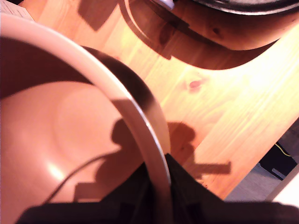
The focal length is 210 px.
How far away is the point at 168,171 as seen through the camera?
105 millimetres

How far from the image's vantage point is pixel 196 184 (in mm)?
91

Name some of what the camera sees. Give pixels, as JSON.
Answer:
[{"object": "floor", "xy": [254, 185]}]

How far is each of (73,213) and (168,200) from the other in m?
0.054

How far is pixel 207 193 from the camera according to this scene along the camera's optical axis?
0.084m

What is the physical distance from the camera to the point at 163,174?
0.317 feet

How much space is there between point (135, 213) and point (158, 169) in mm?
25

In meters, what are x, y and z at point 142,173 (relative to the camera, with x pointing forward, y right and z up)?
(0.104, -0.004, -0.031)

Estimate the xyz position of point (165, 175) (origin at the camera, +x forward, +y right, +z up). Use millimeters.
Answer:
(97, 7, -29)

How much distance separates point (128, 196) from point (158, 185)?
0.062 feet

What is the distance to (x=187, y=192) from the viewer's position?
0.280 ft

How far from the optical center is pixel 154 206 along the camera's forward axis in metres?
0.103

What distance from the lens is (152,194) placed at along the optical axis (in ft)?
0.333

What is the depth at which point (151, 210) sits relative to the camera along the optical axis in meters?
0.104
